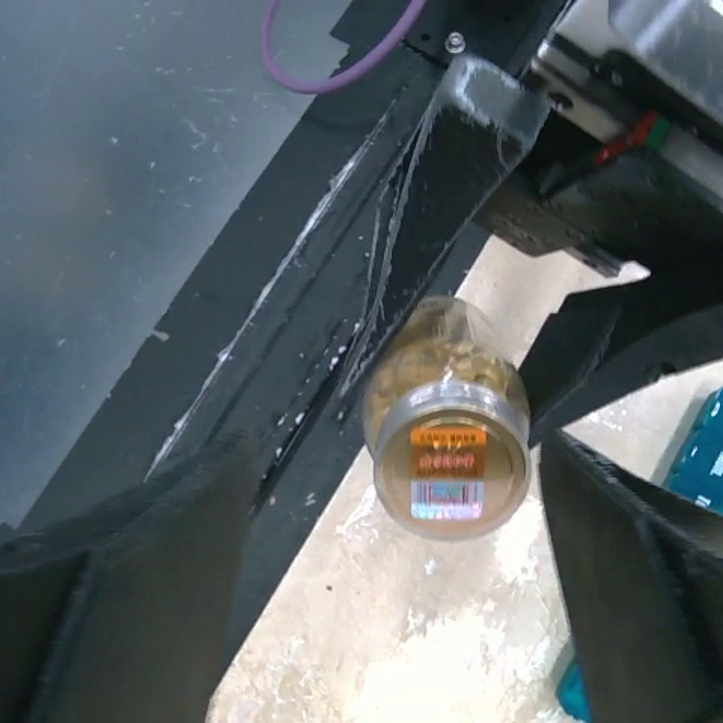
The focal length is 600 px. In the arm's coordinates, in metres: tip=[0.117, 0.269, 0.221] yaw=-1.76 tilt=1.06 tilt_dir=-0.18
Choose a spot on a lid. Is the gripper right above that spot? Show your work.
Lid: at (451, 467)
Where the gripper would land: (396, 442)
Offset right in the image ≈ 0.013 m
Offset up in the image ≈ -0.007 m
Image right, in the arm's axes = (cos(yaw), sin(yaw)) = (cos(-1.76), sin(-1.76)) = (-0.188, -0.982)
Image up, in the arm's axes = (-sin(yaw), cos(yaw)) = (0.982, -0.188)
Move = offset right × image right + offset up × image up = 0.013 × (-0.188, -0.982) + (-0.007) × (0.982, -0.188) = (-0.009, -0.011) m
Goal = tip + move = (0.117, 0.269) + (-0.009, -0.011) = (0.108, 0.258) m
Length of the move = √((-0.009)² + (-0.011)²) = 0.014 m
Lined up (within 0.02 m)? 0.014 < 0.02, so yes
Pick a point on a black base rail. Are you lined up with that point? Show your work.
Black base rail: at (347, 302)
Where the gripper would land: (396, 442)
Offset right in the image ≈ -0.038 m
Offset up in the image ≈ 0.102 m
Image right, in the arm's axes = (cos(yaw), sin(yaw)) = (cos(-1.76), sin(-1.76)) = (-0.188, -0.982)
Image up, in the arm's axes = (-sin(yaw), cos(yaw)) = (0.982, -0.188)
Move = offset right × image right + offset up × image up = -0.038 × (-0.188, -0.982) + 0.102 × (0.982, -0.188) = (0.107, 0.018) m
Goal = tip + move = (0.117, 0.269) + (0.107, 0.018) = (0.224, 0.287) m
Length of the move = √(0.107² + 0.018²) = 0.109 m
Lined up (within 0.02 m)? 0.109 ≥ 0.02, so no
